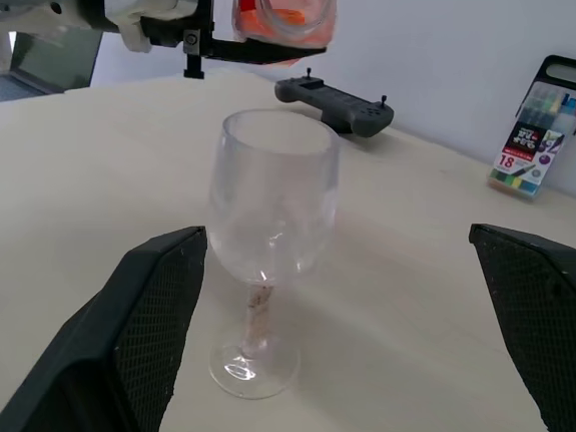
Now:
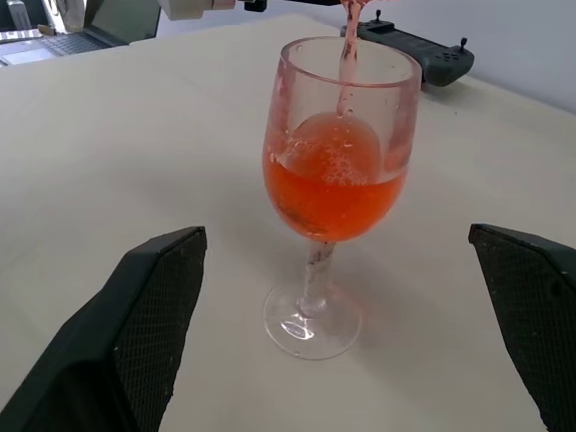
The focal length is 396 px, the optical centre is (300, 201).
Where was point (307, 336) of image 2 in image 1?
[249, 376]
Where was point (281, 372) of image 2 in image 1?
[226, 414]
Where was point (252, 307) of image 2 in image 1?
[196, 352]
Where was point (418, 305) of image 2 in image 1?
[350, 340]
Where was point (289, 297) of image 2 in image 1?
[231, 340]
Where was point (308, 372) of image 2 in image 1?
[251, 411]
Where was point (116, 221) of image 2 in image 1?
[54, 274]
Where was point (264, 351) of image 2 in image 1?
[209, 395]
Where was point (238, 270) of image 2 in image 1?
hidden
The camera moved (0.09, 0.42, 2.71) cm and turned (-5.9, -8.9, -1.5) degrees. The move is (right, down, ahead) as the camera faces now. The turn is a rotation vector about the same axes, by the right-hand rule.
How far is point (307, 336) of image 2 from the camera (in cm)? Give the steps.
In image 1: (249, 376)
Lens distortion: small
Without the rotation = (249, 376) rotated by (5.9, 8.9, 1.5) degrees = (308, 327)
Shift in y = 327 - 336 = -9 px, too small to triangulate
Depth ≈ 25.1 cm
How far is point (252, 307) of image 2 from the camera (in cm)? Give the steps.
In image 1: (196, 352)
Lens distortion: small
Without the rotation = (196, 352) rotated by (5.9, 8.9, 1.5) degrees = (259, 302)
Shift in x = 259 - 252 = 7 px, too small to triangulate
Depth ≈ 26.6 cm
